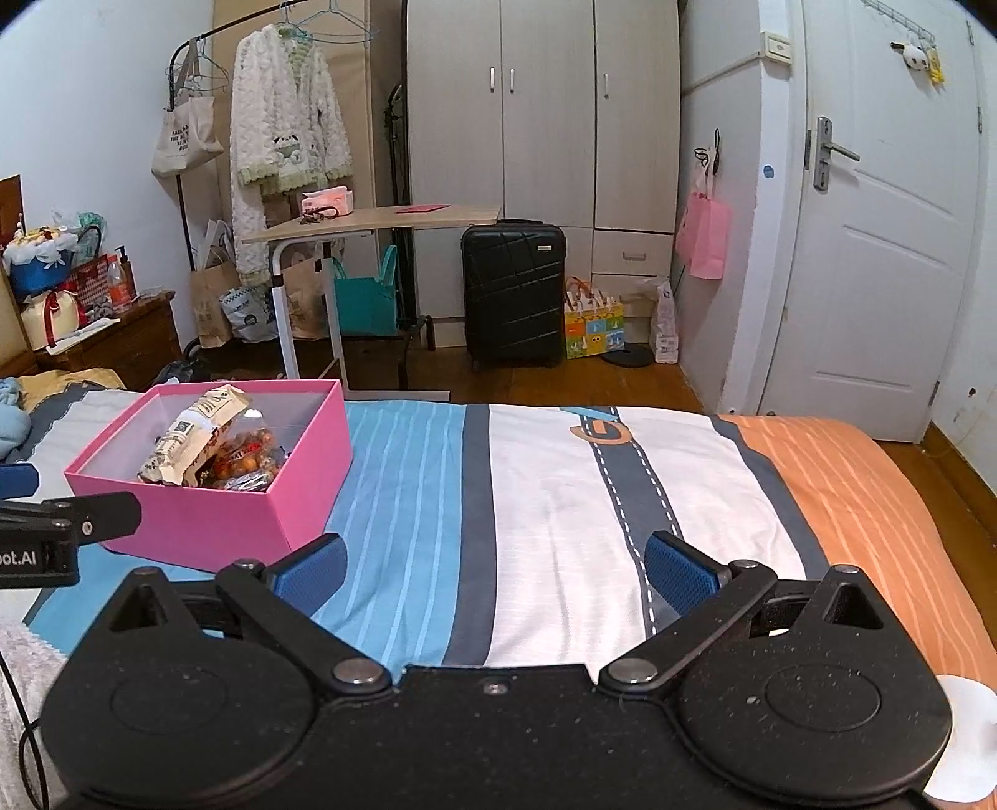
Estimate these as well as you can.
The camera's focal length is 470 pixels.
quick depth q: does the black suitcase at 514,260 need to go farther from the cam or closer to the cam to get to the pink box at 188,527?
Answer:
Closer
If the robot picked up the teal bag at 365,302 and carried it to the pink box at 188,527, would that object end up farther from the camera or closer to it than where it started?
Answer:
Closer
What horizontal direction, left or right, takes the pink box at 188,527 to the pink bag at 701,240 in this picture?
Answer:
Right
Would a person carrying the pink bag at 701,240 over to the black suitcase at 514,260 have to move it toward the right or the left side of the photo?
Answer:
Left
